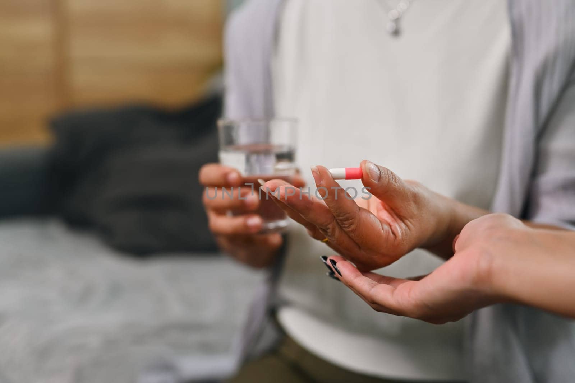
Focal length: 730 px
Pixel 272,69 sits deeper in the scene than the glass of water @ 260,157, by 20 centimetres.
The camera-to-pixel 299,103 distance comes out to 85 centimetres.
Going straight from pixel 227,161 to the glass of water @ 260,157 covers 4 centimetres.
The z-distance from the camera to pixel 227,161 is 70 centimetres.
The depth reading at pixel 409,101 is 75 centimetres.
